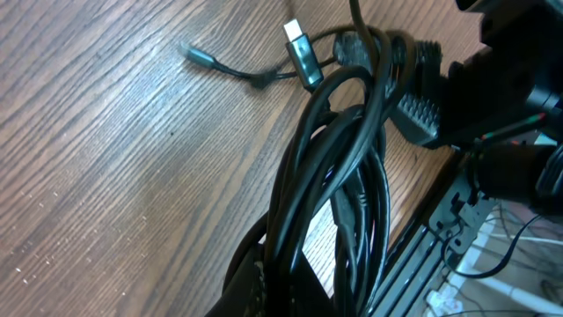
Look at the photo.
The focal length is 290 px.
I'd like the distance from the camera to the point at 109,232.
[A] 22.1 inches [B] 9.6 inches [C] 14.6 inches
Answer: B
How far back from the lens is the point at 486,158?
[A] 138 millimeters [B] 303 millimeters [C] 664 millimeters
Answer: B
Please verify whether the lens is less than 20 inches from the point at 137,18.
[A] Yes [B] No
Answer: A
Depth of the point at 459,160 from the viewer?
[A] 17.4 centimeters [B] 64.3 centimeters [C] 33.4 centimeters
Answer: C
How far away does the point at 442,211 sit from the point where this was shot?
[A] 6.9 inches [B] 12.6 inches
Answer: B
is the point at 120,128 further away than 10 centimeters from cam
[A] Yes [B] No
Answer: A
